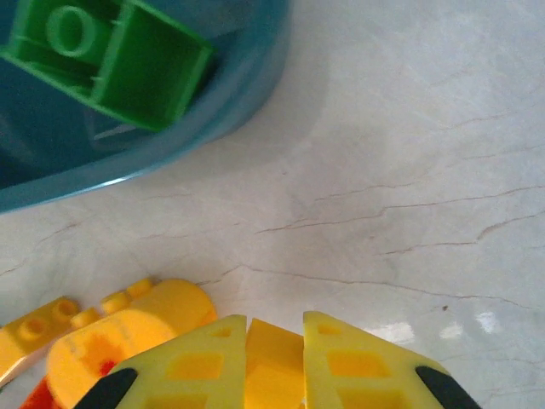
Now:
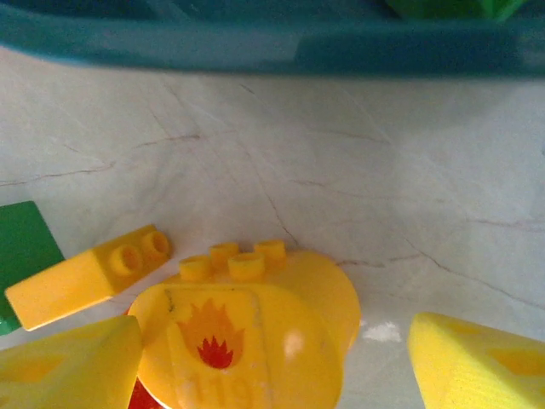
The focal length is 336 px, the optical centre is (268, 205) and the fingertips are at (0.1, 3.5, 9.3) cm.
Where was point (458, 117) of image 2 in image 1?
[226, 165]
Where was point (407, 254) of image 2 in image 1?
[231, 267]
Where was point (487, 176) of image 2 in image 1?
[258, 199]
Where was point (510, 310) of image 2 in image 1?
[310, 287]
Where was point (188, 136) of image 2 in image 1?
[67, 226]
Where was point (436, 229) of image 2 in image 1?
[243, 244]
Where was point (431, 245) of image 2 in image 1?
[244, 257]
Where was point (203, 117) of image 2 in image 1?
[73, 210]
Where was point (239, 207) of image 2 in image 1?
[115, 266]
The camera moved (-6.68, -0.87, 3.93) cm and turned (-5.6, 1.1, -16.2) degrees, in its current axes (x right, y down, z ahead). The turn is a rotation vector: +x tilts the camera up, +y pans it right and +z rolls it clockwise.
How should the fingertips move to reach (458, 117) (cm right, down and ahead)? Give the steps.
Same point in image 1: (226, 165)
Lens distortion: small
With the camera's turn undone = (226, 165) rotated by (5.6, -1.1, 16.2) degrees = (236, 120)
Disparity in x = 236 - 458 = -222 px
Pixels from centre = 236 - 268 = -32 px
Depth = (focal length · move right - pixels from centre · move ahead) / disparity = (336 · (-6.68) - (-32) · 3.93) / (-222) = (-2244.48 - (-125.76)) / (-222) = -2118.72 / (-222) = 9.5 cm
Right of the camera = (x - centre x) · depth / focal length = (458 - 268) · 9.5 / 336 = 5.4 cm
Down from the camera = (y - centre y) · depth / focal length = (117 - 205) · 9.5 / 336 = -2.5 cm
Offset = (right, down, depth) - fingertips = (5.4, -2.5, 9.5) - (0.1, 3.5, 9.3) = (5.3, -6.0, 0.2) cm
Between the fingers? no
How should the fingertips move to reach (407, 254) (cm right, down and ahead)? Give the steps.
Same point in image 1: (231, 267)
Lens distortion: small
With the camera's turn undone = (231, 267) rotated by (5.6, -1.1, 16.2) degrees = (214, 221)
Disparity in x = 214 - 407 = -193 px
Pixels from centre = 214 - 268 = -54 px
Depth = (focal length · move right - pixels from centre · move ahead) / disparity = (336 · (-6.68) - (-54) · 3.93) / (-193) = (-2244.48 - (-212.22)) / (-193) = -2032.26 / (-193) = 10.5 cm
Right of the camera = (x - centre x) · depth / focal length = (407 - 268) · 10.5 / 336 = 4.3 cm
Down from the camera = (y - centre y) · depth / focal length = (254 - 205) · 10.5 / 336 = 1.5 cm
Offset = (right, down, depth) - fingertips = (4.3, 1.5, 10.5) - (0.1, 3.5, 9.3) = (4.2, -2.0, 1.2) cm
Between the fingers? no
